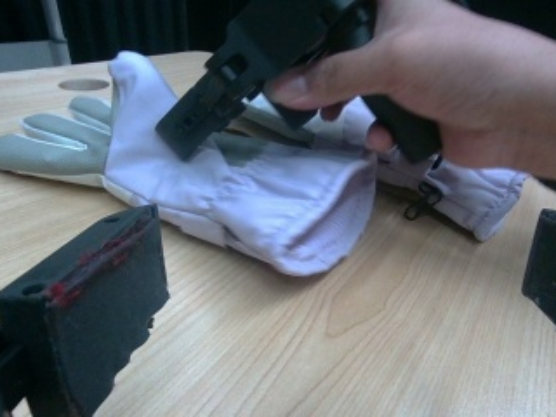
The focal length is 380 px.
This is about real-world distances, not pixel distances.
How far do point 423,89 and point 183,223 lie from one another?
13.4cm

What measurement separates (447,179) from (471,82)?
0.10m

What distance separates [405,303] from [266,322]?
2.70 inches

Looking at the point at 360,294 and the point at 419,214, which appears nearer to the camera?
the point at 360,294

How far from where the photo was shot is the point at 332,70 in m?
0.17

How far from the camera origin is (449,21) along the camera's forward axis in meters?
0.15

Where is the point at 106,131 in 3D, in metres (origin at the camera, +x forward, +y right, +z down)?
(0.266, -0.115, -0.052)

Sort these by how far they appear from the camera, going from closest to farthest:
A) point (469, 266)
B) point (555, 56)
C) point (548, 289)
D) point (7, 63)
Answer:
point (548, 289) → point (555, 56) → point (469, 266) → point (7, 63)

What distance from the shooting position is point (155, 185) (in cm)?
21.4

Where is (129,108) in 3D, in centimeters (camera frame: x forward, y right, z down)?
(22.9, -8.7, -5.9)

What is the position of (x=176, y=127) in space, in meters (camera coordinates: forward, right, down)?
(0.210, -0.055, -0.044)

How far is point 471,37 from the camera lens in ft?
0.47

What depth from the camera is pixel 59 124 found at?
0.27 metres

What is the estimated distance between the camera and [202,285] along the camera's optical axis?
7.20 inches

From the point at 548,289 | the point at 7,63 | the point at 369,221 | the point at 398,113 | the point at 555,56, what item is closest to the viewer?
the point at 548,289

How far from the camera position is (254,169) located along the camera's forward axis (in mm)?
207

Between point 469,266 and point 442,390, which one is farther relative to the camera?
point 469,266

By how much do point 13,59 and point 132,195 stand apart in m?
1.47

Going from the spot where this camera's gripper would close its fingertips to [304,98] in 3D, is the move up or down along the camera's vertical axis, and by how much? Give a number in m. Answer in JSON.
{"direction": "up", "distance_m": 0.062}

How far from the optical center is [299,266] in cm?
17.6

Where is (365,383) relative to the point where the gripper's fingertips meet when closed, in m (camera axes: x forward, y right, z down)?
(0.031, 0.015, 0.060)

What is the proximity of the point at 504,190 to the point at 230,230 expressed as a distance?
0.17 m

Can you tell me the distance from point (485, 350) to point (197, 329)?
0.13m

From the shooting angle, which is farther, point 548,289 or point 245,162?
point 245,162

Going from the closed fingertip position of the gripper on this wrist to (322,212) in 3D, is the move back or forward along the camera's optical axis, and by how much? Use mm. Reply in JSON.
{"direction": "forward", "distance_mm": 67}

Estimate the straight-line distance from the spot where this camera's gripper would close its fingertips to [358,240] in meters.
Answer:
0.11

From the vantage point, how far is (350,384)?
5.60 inches
